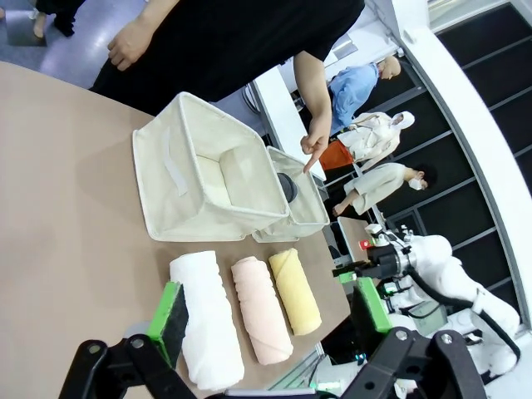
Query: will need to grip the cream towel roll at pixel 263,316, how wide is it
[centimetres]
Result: The physical width of the cream towel roll at pixel 263,316 comes out to 7.6 cm.
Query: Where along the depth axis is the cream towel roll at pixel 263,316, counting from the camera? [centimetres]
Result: In camera coordinates, the cream towel roll at pixel 263,316 has a depth of 54.2 cm.
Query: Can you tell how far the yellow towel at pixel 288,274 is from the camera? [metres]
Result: The yellow towel at pixel 288,274 appears at a camera distance of 0.710 m.
